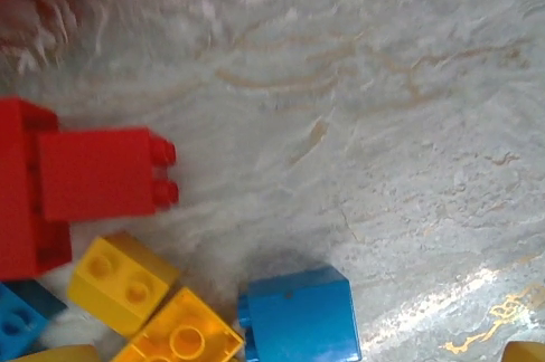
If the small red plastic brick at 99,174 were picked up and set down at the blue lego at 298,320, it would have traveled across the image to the right.
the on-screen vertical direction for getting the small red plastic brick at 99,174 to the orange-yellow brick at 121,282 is down
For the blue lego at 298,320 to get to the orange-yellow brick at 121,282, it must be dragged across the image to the left.
